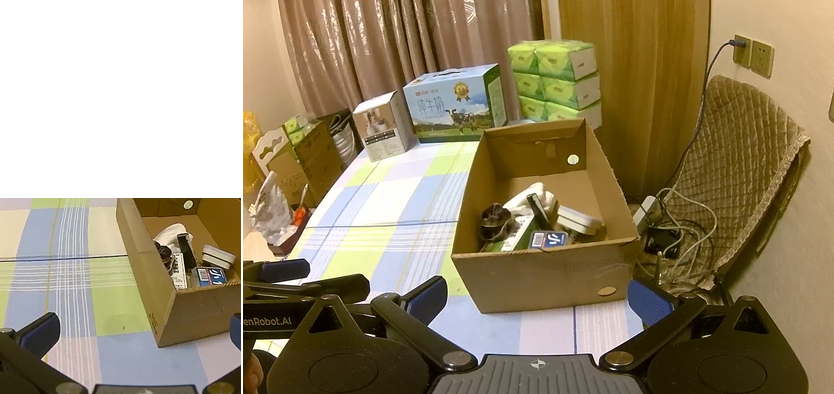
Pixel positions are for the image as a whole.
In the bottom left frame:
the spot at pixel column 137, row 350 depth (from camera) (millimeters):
379
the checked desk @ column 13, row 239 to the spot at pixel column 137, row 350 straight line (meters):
0.342
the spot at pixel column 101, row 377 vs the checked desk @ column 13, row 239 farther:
checked desk @ column 13, row 239
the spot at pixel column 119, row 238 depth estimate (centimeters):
53.8
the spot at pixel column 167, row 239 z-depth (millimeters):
451
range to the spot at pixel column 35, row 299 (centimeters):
42.4
